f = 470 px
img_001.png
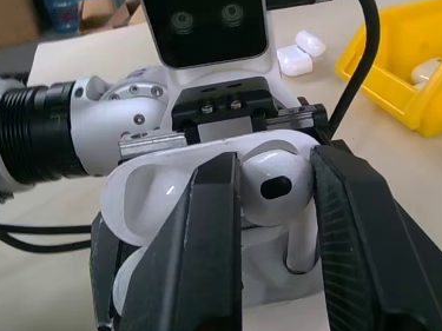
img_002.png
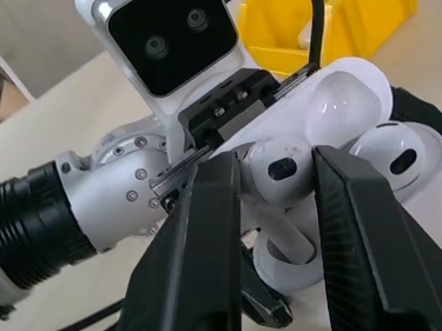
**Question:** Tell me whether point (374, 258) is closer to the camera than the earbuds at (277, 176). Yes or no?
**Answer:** Yes.

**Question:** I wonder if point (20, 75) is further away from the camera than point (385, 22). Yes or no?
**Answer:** Yes.

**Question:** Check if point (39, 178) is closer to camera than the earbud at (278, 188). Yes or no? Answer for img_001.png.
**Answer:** No.

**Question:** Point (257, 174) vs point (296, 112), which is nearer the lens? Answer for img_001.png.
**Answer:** Point (257, 174).

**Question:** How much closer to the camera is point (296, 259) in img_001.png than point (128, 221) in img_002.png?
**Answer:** 5.2 inches.

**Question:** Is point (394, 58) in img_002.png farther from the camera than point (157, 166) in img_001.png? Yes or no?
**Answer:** Yes.

